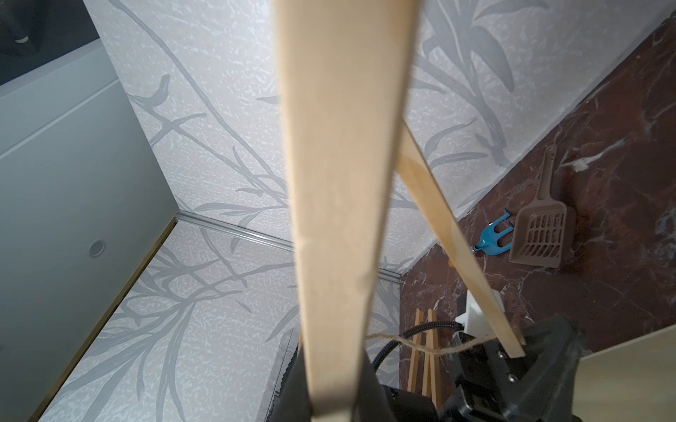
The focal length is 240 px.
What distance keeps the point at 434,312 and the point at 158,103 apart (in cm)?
87.2

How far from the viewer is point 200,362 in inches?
28.91

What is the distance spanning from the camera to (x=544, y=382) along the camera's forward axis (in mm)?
186

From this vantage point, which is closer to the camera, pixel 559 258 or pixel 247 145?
pixel 559 258

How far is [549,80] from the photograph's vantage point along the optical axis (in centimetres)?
41.8

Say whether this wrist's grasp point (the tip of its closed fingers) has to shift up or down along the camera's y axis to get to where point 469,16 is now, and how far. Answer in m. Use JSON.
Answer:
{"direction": "up", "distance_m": 0.347}

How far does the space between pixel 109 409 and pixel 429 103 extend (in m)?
1.078

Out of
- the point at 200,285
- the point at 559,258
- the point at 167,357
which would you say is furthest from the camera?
the point at 200,285

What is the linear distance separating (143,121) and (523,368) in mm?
908

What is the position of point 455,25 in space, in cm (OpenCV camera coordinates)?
(20.8, -29.1, 39.4)

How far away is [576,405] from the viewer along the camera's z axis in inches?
11.47

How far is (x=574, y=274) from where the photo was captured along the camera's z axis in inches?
13.40

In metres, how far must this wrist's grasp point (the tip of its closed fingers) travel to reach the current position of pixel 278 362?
0.811

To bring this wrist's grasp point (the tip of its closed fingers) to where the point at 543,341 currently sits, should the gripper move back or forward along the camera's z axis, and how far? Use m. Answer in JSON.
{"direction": "forward", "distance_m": 0.112}

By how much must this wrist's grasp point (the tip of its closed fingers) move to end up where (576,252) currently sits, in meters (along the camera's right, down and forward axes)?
(0.359, 0.004, 0.250)

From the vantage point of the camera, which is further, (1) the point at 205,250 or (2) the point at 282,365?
(1) the point at 205,250

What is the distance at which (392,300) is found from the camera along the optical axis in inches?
37.79

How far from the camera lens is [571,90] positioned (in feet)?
1.362

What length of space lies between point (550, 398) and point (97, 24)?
2.921ft

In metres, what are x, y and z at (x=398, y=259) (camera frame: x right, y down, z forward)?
(0.263, 0.171, 0.922)

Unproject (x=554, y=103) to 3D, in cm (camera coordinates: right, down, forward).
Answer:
(41.4, -18.8, 43.6)

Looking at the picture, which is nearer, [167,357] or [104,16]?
[104,16]

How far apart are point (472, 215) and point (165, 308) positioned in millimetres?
977

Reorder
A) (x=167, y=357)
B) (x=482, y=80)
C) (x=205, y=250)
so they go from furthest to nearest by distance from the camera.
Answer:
(x=205, y=250) > (x=167, y=357) > (x=482, y=80)

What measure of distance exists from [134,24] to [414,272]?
0.959 m

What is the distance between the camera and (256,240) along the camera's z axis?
38.60 inches

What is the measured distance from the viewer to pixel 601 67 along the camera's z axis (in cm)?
38.0
